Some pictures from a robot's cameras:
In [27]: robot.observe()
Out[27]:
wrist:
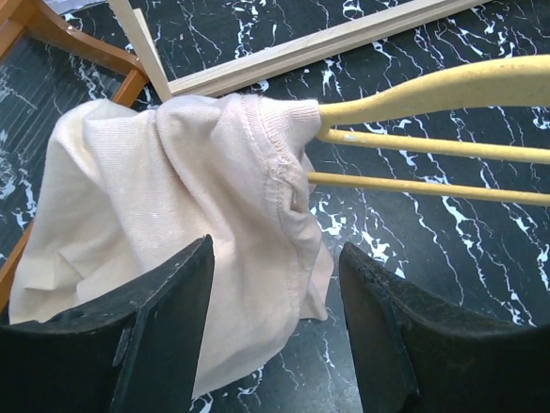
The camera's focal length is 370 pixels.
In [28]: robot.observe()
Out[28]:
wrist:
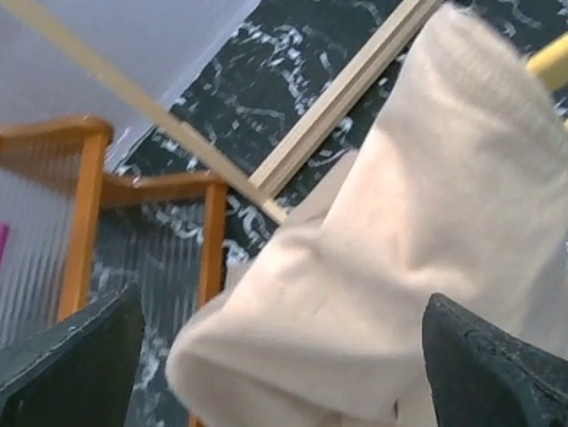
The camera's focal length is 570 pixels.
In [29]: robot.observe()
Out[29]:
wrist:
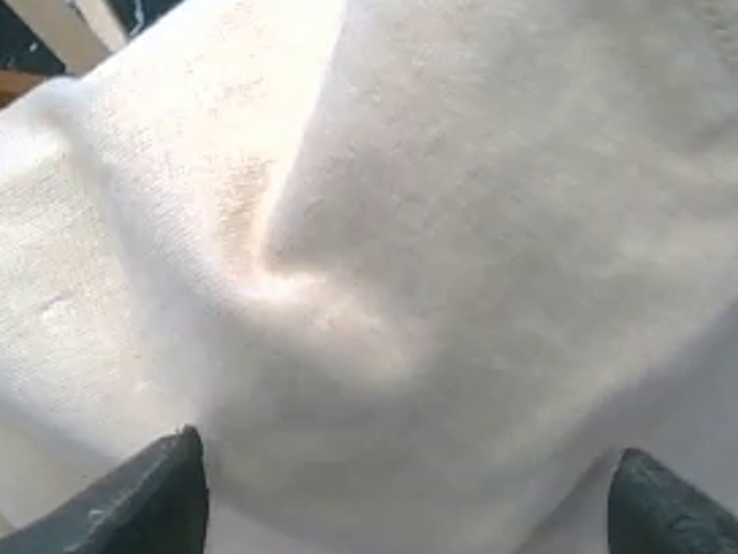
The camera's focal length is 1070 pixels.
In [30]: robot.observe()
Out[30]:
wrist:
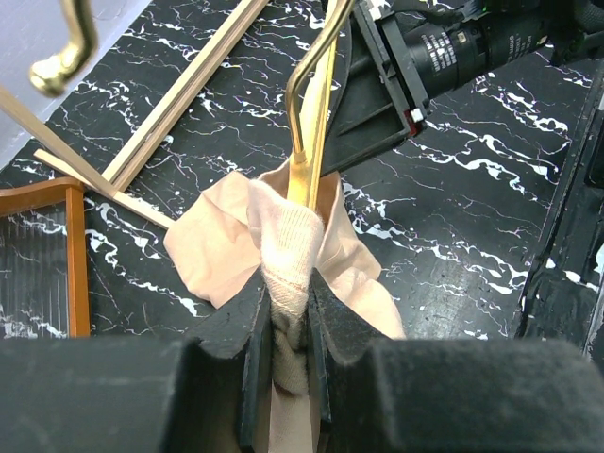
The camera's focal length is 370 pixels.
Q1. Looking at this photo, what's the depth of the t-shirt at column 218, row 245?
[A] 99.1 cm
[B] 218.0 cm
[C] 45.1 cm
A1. C

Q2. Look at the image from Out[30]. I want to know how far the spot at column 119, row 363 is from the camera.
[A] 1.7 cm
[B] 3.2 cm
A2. B

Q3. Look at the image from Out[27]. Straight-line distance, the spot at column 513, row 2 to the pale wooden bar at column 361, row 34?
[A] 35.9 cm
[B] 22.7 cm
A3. B

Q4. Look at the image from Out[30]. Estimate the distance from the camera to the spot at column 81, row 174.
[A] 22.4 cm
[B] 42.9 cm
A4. B

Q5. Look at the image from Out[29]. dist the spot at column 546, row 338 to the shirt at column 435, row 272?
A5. 1.7 cm

